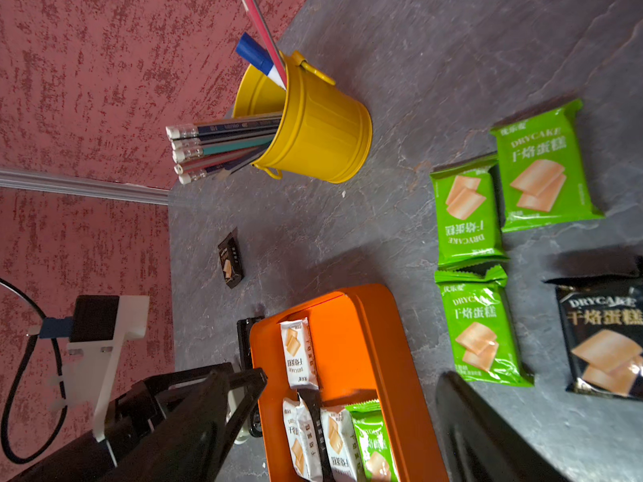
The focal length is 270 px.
> Pulling the green packet located at (x=546, y=193) toward the side edge of the photo it's farthest from: left or right?
left
> If a flashlight at the white packet located at (x=297, y=340) were aimed straight at the black packet located at (x=607, y=302), which way across the photo would its beam point, left or right?
right
> Viewed upside down, would the white packet located at (x=297, y=340) look lower in the photo than the green packet located at (x=546, y=193)?
no
> Suppose a depth-based mist overlay is applied to the picture. Which of the white packet located at (x=297, y=340) or the green packet located at (x=546, y=193) would be hidden more by the mist?
the white packet
> After the wrist spins the camera half a turn around its viewing axis, where would the black packet located at (x=607, y=302) be relative to the white packet located at (x=297, y=340): left or right?
left
> If I tell someone to run a cable straight from the camera to one object, which needs less cable, the black packet located at (x=607, y=302) or the white packet located at (x=297, y=340)?
the black packet
